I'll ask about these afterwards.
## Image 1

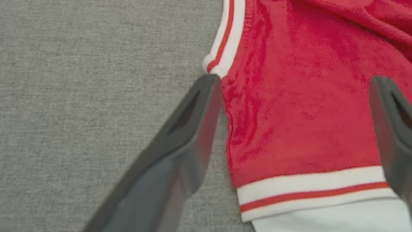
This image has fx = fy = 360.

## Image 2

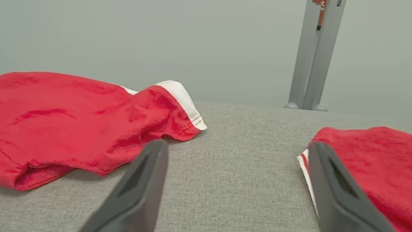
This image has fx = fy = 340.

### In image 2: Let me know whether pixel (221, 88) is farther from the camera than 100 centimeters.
no

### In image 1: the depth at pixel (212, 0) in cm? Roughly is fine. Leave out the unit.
26

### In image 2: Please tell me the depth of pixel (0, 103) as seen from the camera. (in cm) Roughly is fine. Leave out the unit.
37

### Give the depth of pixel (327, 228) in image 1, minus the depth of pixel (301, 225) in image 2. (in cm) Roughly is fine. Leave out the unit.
-9

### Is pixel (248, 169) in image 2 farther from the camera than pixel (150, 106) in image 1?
yes

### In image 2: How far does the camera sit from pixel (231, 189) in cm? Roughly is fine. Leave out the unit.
29

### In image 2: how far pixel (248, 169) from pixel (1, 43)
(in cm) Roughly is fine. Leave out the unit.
67

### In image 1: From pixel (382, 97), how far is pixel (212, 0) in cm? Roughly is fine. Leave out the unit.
19

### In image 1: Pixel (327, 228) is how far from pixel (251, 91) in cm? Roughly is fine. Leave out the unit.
8

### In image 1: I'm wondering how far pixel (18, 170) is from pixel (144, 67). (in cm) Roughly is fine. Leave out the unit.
8

